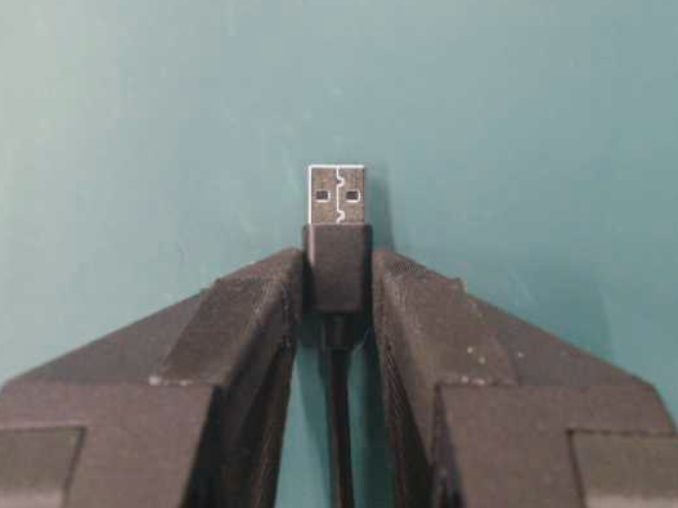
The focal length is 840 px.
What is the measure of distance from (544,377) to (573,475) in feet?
0.058

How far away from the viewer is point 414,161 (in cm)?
14.8

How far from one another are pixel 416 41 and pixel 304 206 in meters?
0.037

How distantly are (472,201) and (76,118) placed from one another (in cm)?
7.2

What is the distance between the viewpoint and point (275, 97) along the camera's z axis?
150 millimetres

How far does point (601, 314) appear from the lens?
14.3cm

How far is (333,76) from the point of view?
5.93 inches

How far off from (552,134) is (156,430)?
0.099 m

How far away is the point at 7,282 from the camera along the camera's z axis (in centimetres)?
14.7

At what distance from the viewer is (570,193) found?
0.147m

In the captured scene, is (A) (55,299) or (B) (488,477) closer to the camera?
(B) (488,477)

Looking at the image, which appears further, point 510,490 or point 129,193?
point 129,193

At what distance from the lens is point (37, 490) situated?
6.6cm

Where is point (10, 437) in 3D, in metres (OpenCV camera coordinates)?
(-0.029, 0.016, 0.072)

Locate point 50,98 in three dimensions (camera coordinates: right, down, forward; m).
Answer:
(-0.052, -0.028, 0.152)

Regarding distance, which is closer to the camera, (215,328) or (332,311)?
(215,328)

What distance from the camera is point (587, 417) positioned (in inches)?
3.05

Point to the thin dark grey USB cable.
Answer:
(337, 232)
